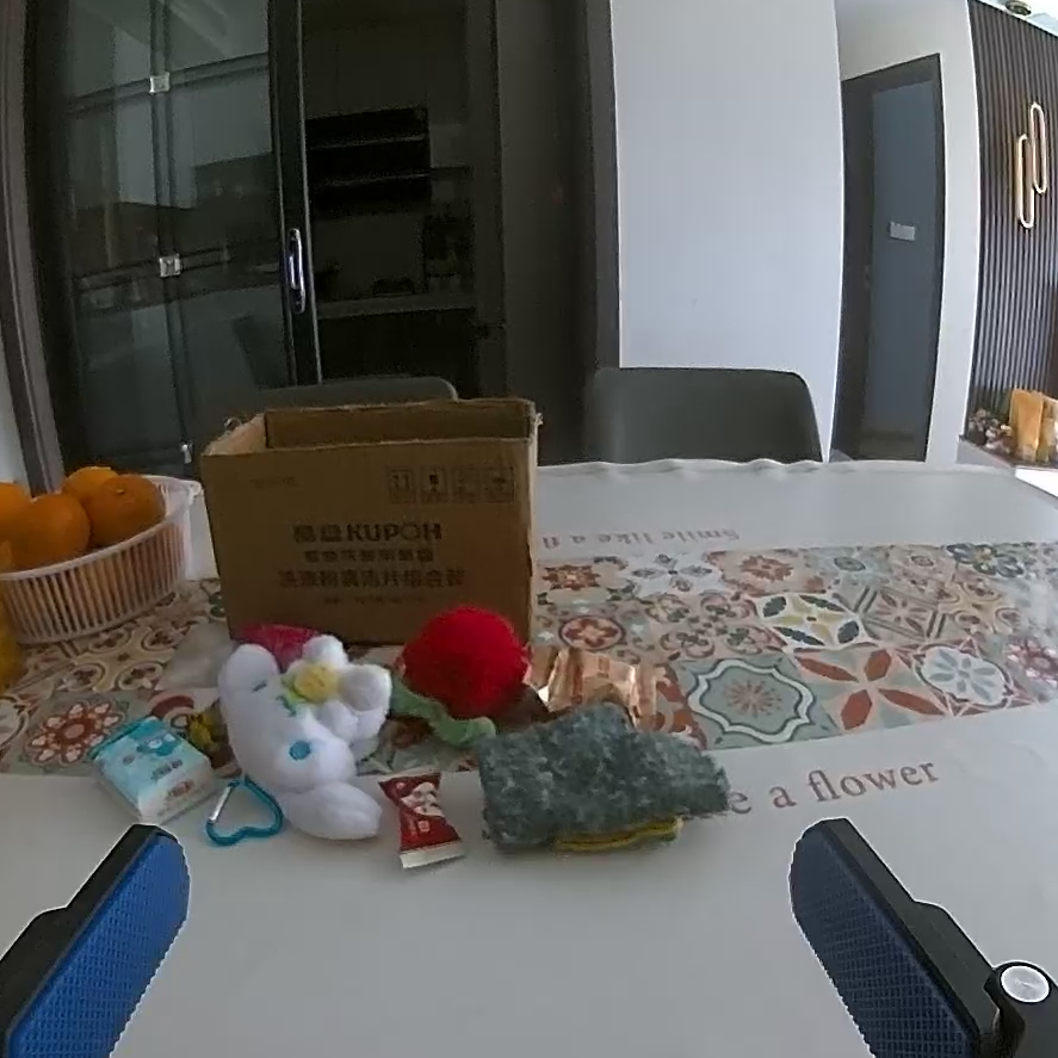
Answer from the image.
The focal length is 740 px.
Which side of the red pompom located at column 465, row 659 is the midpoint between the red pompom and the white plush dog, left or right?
left
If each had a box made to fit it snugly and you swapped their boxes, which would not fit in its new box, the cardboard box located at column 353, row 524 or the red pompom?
the cardboard box
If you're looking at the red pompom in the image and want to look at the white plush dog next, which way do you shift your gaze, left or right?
left
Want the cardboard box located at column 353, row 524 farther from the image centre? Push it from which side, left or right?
right
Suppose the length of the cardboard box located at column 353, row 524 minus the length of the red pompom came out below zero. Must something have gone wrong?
yes
